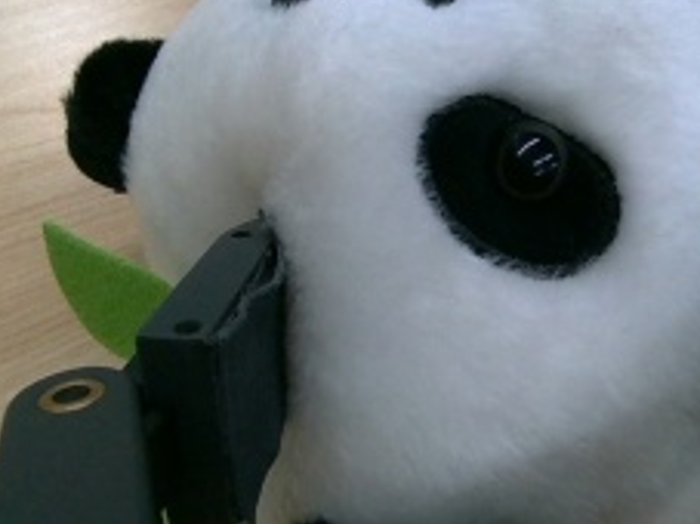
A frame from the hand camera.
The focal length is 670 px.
Question: From the camera, how far is the surface at <587, 38>? No need to be exact.
Answer: 90 millimeters

Question: the depth at the surface at <584, 16>? No need to be exact.
Answer: 90 millimeters

Question: Quick one: depth of the surface at <683, 155>? No need to be exact.
Answer: 86 millimeters

